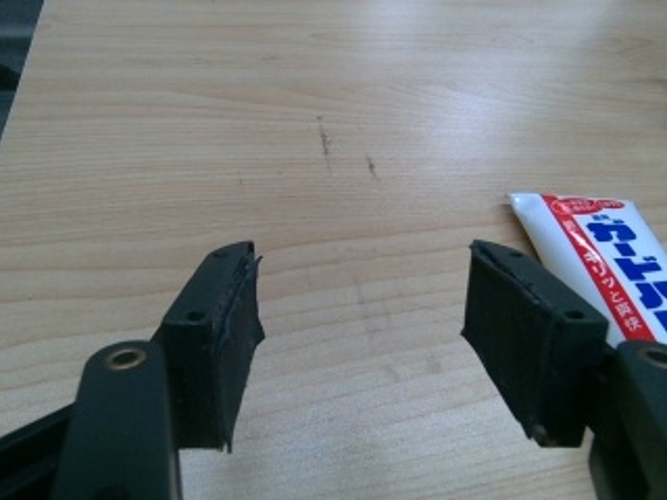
(1) If you measured straight from the spot at pixel (x=588, y=401) to the spot at pixel (x=149, y=326) with a ruler, what would you get? Measure in m. Tell me briefly.
Solution: Around 0.138 m, point to point.
(2) If you measured straight from the spot at pixel (x=553, y=253) to the spot at pixel (x=82, y=359) with a ruler, what would you get? Measure in m. Tell me briefly.
Solution: Around 0.180 m, point to point.
(3) If you measured straight from the spot at pixel (x=113, y=434) to the spot at pixel (x=99, y=453) with a ruler, what would you get? Measure in m. Tell me briefly.
Solution: Around 0.003 m, point to point.
(4) Check if the spot at pixel (x=99, y=453) is closer to camera than the spot at pixel (x=588, y=401). Return a boolean.
Solution: True
(5) Which one is more distant from the lens: the spot at pixel (x=417, y=163) or the spot at pixel (x=82, y=359)? Tell me briefly.
Solution: The spot at pixel (x=417, y=163) lies farther out.
